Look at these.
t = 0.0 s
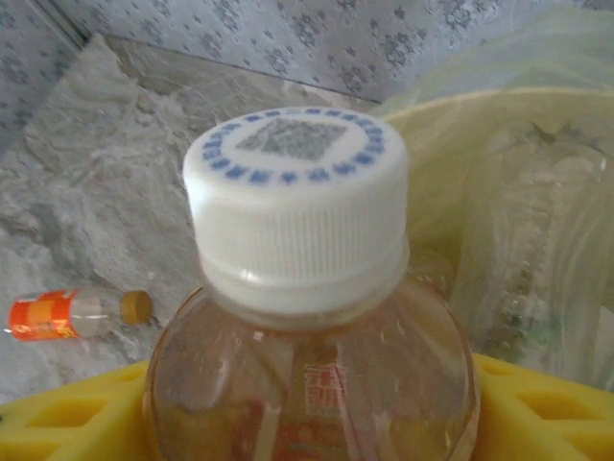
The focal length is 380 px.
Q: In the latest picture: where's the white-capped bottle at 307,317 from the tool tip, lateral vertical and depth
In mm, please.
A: Left by 1 mm, up by 31 mm, back by 17 mm
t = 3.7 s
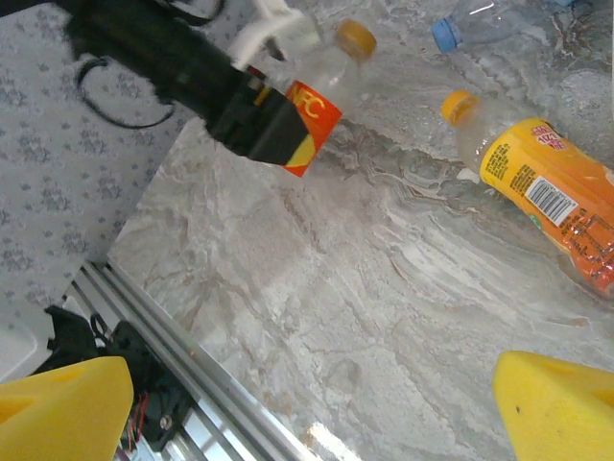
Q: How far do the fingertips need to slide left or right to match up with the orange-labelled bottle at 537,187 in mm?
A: Right by 160 mm
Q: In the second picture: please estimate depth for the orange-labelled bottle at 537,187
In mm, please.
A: 259 mm
